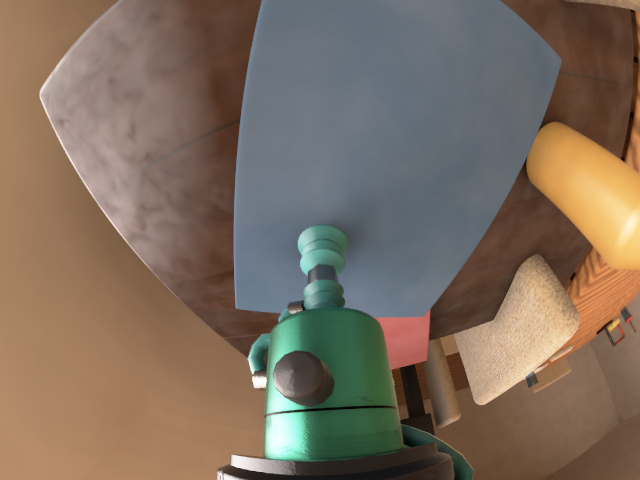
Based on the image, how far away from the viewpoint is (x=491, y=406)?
3.700m

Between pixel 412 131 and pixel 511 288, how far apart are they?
1.089ft

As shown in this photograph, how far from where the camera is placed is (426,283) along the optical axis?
0.489 ft

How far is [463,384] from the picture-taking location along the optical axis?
394.5cm

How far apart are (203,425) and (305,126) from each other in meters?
0.609

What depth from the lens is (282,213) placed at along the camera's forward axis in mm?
107

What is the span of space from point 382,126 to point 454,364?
147.72 inches

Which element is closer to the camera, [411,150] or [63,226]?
[411,150]

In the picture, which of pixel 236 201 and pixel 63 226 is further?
pixel 63 226

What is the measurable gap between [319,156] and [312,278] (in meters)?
0.048

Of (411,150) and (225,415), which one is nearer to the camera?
(411,150)

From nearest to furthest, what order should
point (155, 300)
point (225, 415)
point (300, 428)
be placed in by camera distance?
point (300, 428), point (155, 300), point (225, 415)

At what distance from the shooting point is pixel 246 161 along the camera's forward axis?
90 millimetres

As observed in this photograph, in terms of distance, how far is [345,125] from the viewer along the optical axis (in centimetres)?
8.5

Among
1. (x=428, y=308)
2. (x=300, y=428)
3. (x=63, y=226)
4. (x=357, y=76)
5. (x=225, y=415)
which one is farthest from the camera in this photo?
(x=225, y=415)

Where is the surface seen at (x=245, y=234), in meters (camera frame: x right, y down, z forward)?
(-0.035, -0.003, 0.112)

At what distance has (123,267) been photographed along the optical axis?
0.350 meters

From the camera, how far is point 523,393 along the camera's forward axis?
353.6 cm

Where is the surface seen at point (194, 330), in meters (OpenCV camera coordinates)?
(-0.291, 0.210, 0.501)

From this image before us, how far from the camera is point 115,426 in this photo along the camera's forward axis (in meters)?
0.213

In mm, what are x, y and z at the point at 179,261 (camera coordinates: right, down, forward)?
(-145, 22, 229)

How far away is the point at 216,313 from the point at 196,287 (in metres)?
0.054

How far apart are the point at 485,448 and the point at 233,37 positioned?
6433 millimetres
